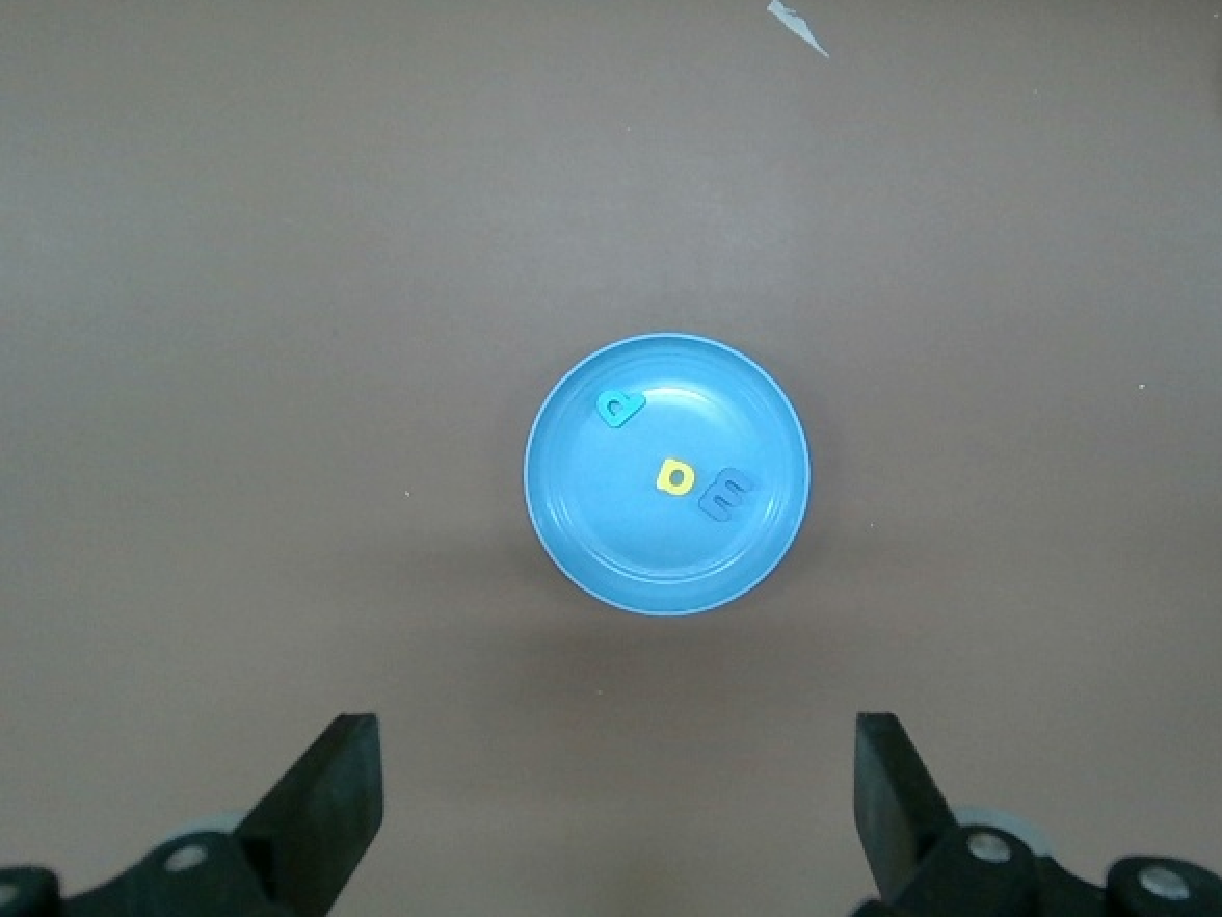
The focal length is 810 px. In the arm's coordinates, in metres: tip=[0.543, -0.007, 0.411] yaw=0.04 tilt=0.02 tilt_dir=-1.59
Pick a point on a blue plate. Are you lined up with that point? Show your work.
Blue plate: pixel (668, 448)
Where the gripper would land: (658, 450)
Gap right in the image ≈ 0.007 m
Gap up in the image ≈ 0.002 m
Image right, in the arm's axes = (cos(yaw), sin(yaw)) = (cos(0.04), sin(0.04)) = (0.999, 0.040)
Image up, in the arm's axes = (-sin(yaw), cos(yaw)) = (-0.040, 0.999)
Move = gap right × image right + gap up × image up = 0.007 × (0.999, 0.040) + 0.002 × (-0.040, 0.999) = (0.007, 0.002) m
New position = tip + move = (0.543, -0.007) + (0.007, 0.002) = (0.550, -0.005) m
Distance to move = √(0.007² + 0.002²) = 0.007 m
Lined up (within 0.02 m)? 0.007 < 0.02, so yes
